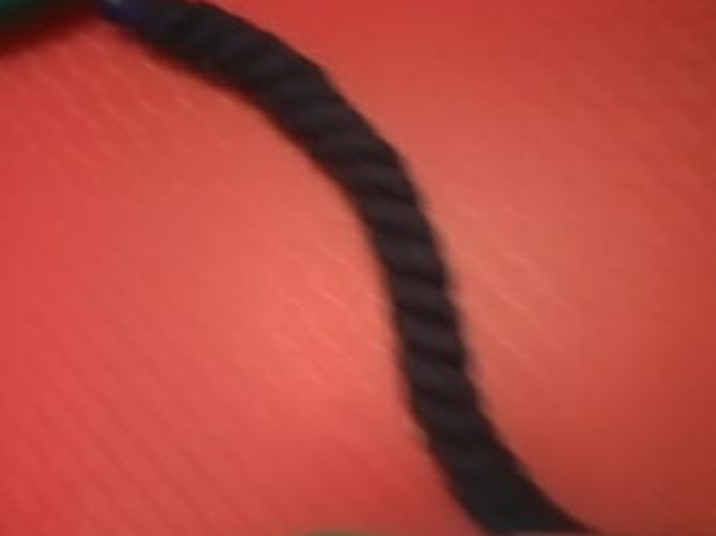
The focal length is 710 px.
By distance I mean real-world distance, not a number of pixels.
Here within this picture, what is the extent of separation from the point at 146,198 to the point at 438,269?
0.286 ft

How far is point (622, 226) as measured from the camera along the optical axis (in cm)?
19.2

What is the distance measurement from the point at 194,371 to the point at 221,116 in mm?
74

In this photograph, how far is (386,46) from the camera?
205mm

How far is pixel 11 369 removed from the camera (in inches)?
8.06

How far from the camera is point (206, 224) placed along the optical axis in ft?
0.67

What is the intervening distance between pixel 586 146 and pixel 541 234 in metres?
0.03

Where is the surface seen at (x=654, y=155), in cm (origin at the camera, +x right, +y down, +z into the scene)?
(7.8, -3.0, 19.4)

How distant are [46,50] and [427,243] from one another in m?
0.13

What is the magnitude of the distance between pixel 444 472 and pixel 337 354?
1.69 inches

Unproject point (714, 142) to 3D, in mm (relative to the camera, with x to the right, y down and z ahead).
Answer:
(94, -33, 193)

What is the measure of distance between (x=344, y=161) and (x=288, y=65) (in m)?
0.03

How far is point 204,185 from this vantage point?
0.675ft

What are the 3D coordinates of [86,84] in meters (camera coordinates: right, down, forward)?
(-0.082, -0.056, 0.214)

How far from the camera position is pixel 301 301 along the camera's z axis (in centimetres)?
19.8

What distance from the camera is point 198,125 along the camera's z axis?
209mm

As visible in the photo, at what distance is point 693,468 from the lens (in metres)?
0.18

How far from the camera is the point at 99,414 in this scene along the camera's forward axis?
0.20 m
